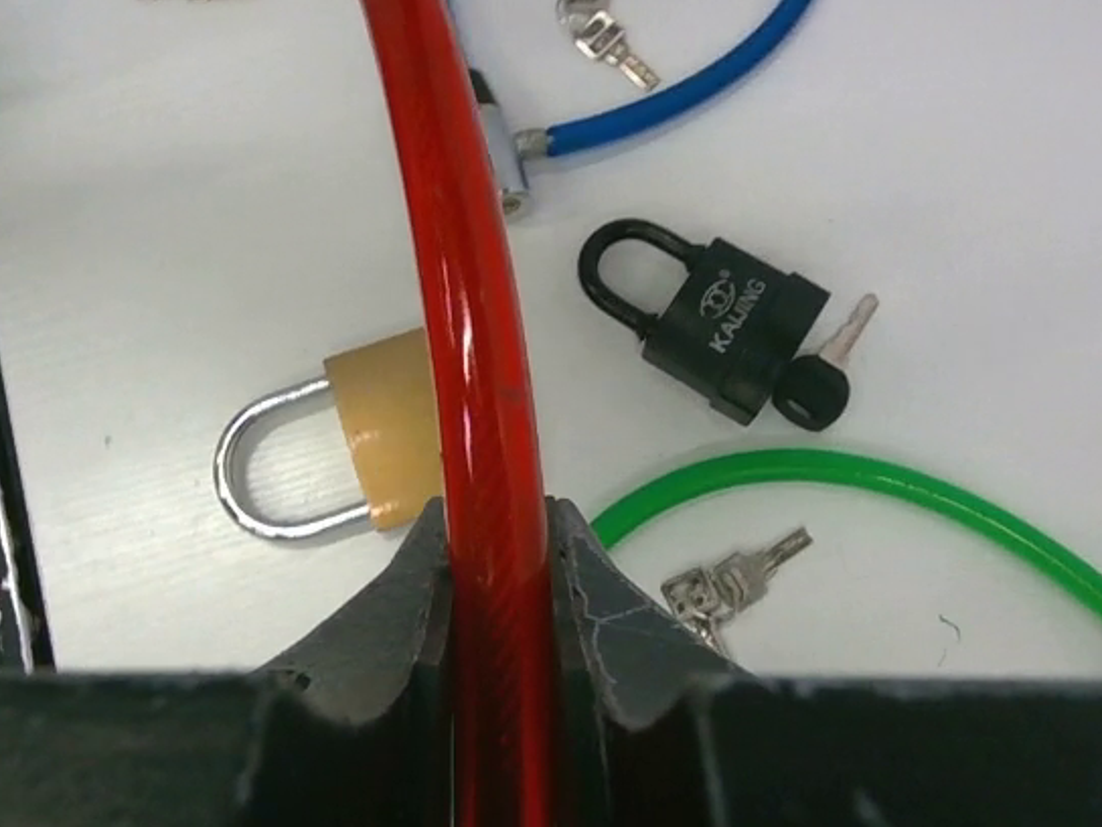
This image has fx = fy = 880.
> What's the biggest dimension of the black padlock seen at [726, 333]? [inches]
approximately 3.4 inches
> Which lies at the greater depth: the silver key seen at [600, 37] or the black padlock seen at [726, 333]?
the silver key
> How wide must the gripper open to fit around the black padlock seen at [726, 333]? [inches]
approximately 2.1 inches
